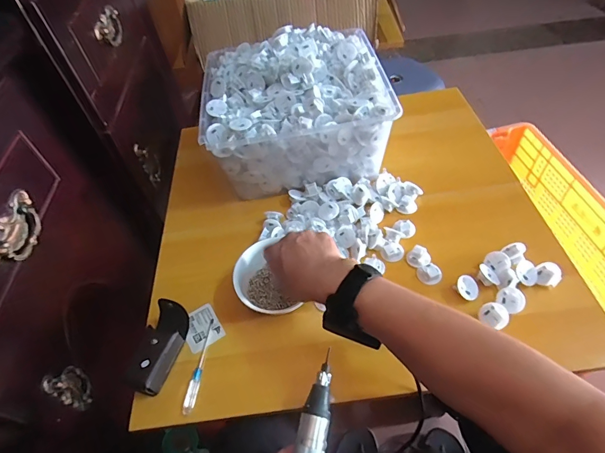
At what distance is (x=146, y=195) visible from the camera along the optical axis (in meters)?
0.644

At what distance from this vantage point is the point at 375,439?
33.07 inches

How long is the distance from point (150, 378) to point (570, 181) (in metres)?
0.947

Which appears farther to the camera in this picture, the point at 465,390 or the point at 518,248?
the point at 518,248

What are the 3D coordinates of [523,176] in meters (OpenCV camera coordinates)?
(0.587, -0.132, 1.015)

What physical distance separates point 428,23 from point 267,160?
90.46 inches

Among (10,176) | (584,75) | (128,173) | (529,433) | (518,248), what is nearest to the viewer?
(529,433)

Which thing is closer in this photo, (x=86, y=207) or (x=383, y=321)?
(x=383, y=321)

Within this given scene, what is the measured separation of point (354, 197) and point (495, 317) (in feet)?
0.868

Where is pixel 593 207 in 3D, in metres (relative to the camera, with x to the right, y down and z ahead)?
(0.632, -0.041, 0.833)

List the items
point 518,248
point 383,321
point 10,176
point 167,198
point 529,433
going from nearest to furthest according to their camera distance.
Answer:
point 529,433, point 383,321, point 10,176, point 518,248, point 167,198

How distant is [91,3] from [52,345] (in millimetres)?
454

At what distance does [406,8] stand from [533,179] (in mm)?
1950

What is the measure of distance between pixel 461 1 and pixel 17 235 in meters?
2.407

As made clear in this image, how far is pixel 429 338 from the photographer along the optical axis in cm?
33.1

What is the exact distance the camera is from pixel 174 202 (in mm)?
680

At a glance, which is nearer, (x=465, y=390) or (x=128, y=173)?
(x=465, y=390)

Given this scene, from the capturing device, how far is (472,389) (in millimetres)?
305

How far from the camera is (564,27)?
1.622 meters

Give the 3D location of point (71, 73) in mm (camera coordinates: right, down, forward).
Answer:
(-285, -190, 473)

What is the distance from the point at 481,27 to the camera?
210.0 cm

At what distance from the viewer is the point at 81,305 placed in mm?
510

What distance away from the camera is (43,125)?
45.4 centimetres
